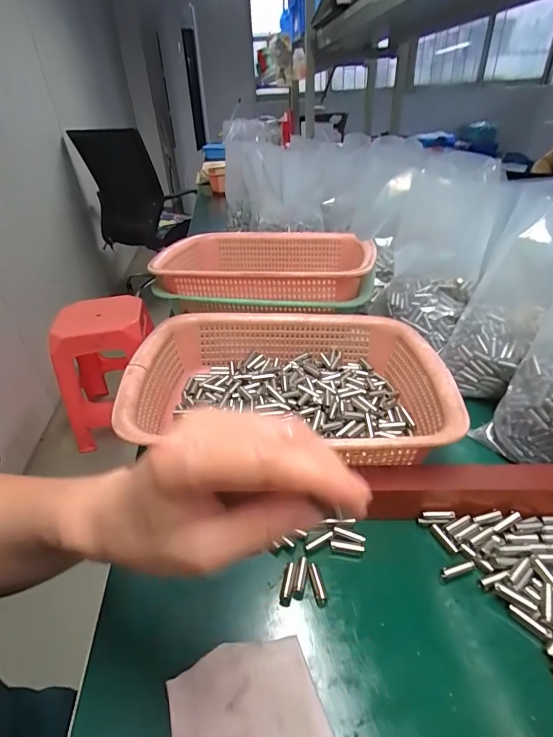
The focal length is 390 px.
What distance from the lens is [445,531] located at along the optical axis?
298mm

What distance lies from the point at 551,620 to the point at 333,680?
14.4cm

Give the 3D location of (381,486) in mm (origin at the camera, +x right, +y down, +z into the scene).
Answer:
(82, 92, 305)

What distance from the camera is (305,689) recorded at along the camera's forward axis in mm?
224

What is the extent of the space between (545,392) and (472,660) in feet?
0.689

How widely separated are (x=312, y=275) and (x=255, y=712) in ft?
1.292

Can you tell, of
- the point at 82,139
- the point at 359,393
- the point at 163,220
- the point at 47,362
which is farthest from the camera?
the point at 163,220

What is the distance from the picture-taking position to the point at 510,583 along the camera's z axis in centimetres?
26.8

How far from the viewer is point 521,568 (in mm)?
274

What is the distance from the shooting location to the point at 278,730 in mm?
210

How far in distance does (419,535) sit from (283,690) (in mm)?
148

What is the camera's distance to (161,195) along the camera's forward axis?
1.996m

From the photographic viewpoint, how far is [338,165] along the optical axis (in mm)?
800

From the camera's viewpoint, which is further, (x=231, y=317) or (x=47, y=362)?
(x=47, y=362)

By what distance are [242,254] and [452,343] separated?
0.379 m

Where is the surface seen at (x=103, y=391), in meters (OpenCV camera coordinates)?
(-0.762, 0.100, 1.709)

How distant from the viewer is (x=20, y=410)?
1554 millimetres

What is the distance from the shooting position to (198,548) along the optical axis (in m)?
0.154

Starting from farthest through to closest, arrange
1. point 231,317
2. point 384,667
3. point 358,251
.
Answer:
point 358,251
point 231,317
point 384,667

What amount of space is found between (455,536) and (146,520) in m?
0.244

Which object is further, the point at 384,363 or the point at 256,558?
the point at 384,363

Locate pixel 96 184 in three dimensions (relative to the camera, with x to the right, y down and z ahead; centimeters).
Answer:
(-89.8, -91.7, 194.1)

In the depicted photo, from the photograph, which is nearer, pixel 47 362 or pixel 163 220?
pixel 47 362
